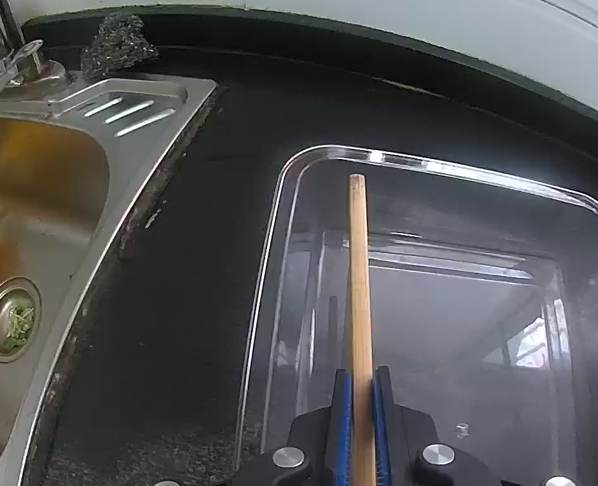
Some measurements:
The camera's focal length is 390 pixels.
[request] Depth to pixel (183, 239), please.
[reply] 22.8 centimetres
[request] Depth to pixel (169, 146), please.
[reply] 25.6 centimetres
[request] Depth to pixel (158, 421), please.
[reply] 17.5 centimetres
[request] Depth to pixel (499, 129), please.
[reply] 29.0 centimetres
[request] Depth to pixel (85, 191), please.
[reply] 26.7 centimetres
[request] Depth to pixel (216, 1), please.
[reply] 30.6 centimetres
[request] Determine whether pixel (38, 318) is located at a distance greater than 9 centimetres from the camera.
[reply] yes
